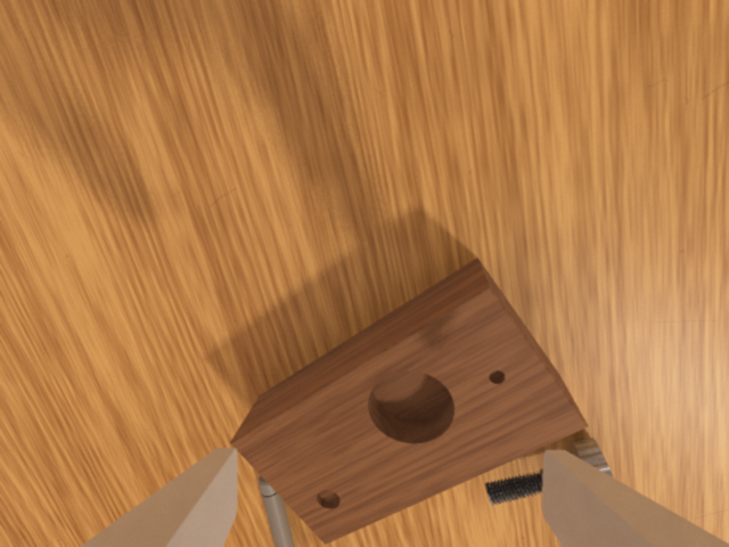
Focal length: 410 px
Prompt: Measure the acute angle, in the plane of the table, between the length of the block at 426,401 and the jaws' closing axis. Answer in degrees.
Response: 39 deg.

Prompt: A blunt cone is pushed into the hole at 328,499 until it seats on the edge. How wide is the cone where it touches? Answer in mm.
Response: 10mm.

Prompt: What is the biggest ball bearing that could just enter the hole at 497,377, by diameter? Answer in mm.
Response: 5mm.

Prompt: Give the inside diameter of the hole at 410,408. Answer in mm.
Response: 32mm.

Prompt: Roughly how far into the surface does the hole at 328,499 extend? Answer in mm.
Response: 3mm.

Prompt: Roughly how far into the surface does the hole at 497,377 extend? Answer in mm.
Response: 3mm.

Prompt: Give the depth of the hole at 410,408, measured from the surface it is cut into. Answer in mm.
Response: 14mm.

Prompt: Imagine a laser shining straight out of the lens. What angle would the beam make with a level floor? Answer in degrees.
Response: 69 deg.

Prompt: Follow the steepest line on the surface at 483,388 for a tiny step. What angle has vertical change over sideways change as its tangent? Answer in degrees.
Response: 0 deg.

